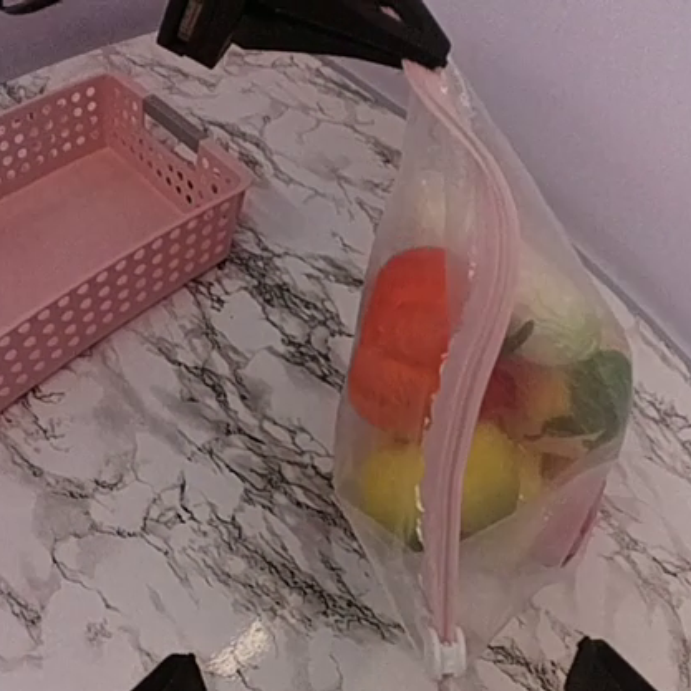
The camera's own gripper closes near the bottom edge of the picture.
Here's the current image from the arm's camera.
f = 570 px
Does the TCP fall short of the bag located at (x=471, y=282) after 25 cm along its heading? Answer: No.
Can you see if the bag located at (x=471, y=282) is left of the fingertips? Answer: No.
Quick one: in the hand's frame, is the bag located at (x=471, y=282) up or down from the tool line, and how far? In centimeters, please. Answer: 3.6 cm up.
